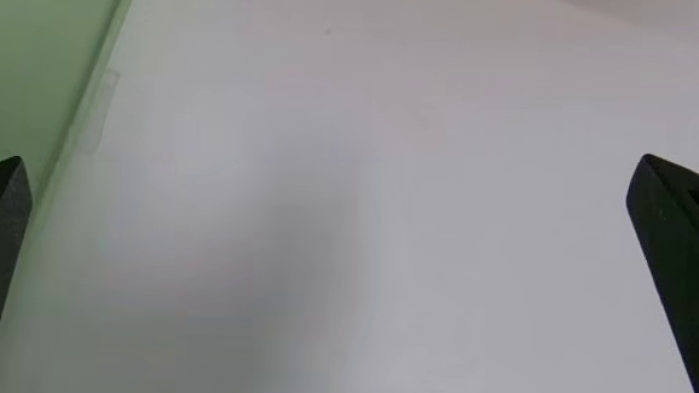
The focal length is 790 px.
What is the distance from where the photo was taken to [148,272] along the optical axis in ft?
0.745

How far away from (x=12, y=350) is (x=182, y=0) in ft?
0.418

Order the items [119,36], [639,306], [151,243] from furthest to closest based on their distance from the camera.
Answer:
[639,306] → [119,36] → [151,243]

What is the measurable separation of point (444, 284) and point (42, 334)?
124 millimetres

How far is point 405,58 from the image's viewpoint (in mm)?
281

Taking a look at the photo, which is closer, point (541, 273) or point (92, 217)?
point (92, 217)

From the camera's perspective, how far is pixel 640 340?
0.877 feet

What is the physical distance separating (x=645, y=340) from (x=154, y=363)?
0.159m

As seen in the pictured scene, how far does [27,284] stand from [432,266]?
12.5 centimetres

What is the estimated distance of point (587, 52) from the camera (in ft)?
1.000

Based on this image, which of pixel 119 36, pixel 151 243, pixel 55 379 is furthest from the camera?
pixel 119 36

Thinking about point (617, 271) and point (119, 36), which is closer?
point (119, 36)

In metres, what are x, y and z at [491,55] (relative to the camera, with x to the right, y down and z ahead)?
(0.050, -0.051, 0.292)

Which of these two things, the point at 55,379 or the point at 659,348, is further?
the point at 659,348

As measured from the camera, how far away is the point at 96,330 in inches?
8.54

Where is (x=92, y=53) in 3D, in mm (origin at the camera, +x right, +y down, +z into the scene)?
(-83, -46, 245)

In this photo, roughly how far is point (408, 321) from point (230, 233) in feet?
0.201

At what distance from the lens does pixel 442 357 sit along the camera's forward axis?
0.245 m

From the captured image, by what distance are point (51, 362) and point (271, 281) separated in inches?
2.69

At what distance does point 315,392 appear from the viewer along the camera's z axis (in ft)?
0.753

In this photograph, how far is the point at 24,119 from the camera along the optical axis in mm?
231

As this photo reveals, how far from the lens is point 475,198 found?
268 millimetres

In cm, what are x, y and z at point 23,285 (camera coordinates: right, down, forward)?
(-9.4, 2.6, 21.5)
